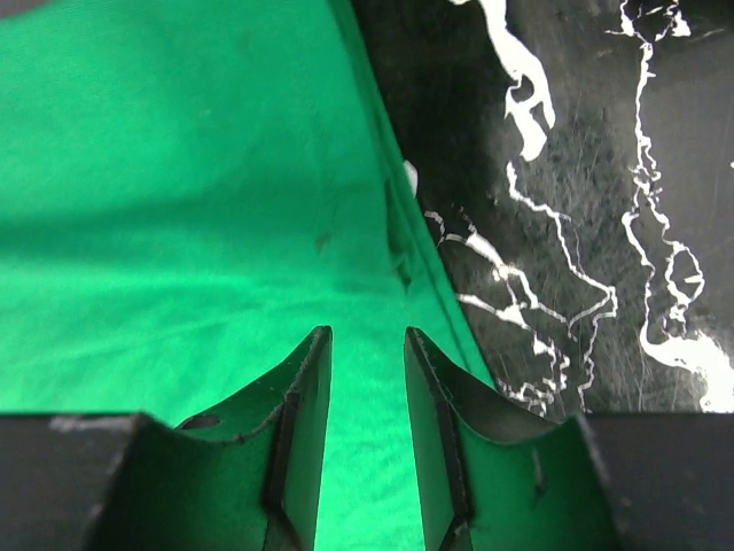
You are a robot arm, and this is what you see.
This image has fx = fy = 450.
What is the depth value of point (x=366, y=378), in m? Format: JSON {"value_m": 0.19}
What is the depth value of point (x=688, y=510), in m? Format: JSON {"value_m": 0.03}
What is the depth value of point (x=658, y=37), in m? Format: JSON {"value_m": 0.12}
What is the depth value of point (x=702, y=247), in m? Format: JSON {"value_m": 0.15}
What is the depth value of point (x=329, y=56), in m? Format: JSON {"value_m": 0.13}
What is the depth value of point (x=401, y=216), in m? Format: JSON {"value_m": 0.16}
